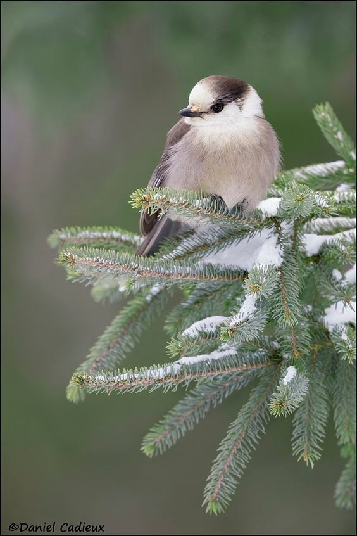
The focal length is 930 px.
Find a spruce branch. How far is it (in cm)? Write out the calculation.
Location: (172, 372)
Edge pixels: (79, 386), (265, 357)
Apparent span = sqrt((265 - 79)^2 + (386 - 357)^2) = 188 px
Physical span ≈ 13.4 cm
Distance = focal length * physical span / apparent span = 930 * 13.4 / 188 = 66.3 cm
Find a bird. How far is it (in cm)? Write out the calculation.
Location: (214, 153)
Edge pixels: (146, 256), (255, 90)
Apparent span = sqrt((255 - 146)^2 + (256 - 90)^2) = 199 px
Physical span ≈ 16.1 cm
Distance = focal length * physical span / apparent span = 930 * 16.1 / 199 = 75.2 cm
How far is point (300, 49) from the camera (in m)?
0.936
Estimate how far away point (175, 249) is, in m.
0.745
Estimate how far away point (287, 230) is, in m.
0.726
